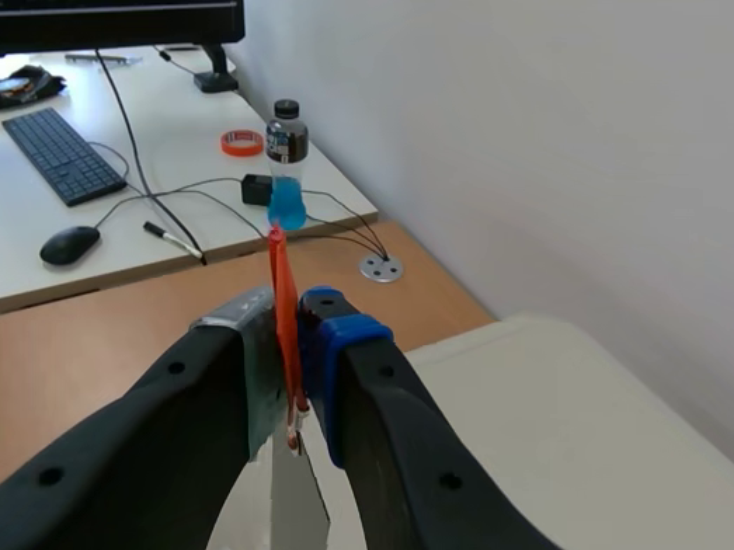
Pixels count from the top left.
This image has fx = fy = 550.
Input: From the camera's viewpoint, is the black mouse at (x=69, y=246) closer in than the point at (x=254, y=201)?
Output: Yes.
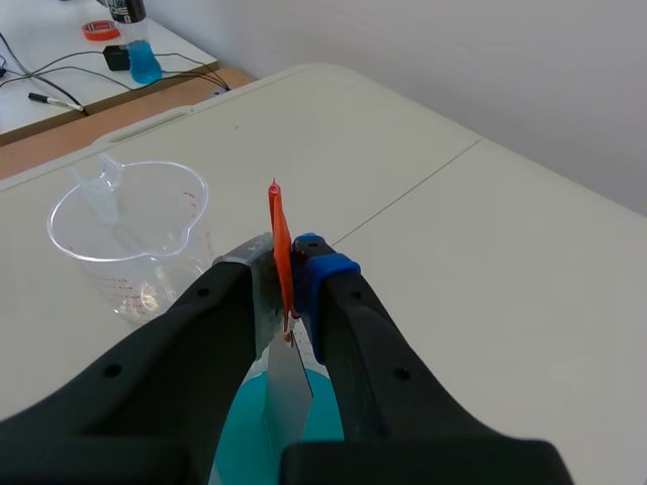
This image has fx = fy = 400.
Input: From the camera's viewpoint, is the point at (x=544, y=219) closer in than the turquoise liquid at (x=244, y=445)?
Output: No.
